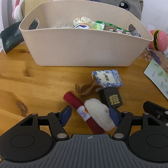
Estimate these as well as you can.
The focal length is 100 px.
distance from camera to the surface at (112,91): 18.4 cm
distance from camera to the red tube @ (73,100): 18.5 cm
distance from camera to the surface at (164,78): 26.8 cm
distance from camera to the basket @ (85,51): 18.9 cm
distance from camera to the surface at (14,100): 17.8 cm
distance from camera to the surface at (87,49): 18.5 cm
